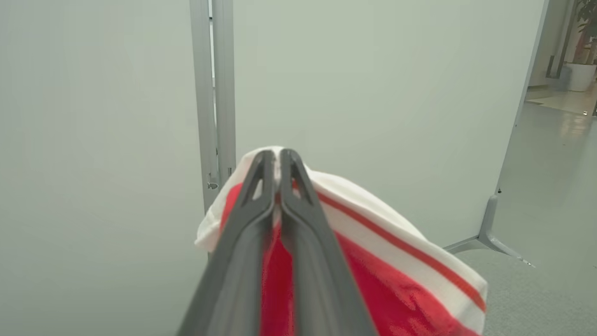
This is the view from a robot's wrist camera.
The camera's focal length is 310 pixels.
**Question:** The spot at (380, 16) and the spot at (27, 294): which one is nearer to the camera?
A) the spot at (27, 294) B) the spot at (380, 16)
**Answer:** A

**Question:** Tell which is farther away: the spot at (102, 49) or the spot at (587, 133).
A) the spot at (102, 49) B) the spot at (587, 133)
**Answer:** B

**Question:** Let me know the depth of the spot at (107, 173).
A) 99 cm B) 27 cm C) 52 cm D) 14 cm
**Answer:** C

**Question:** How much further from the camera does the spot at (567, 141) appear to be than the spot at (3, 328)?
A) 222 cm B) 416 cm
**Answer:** A

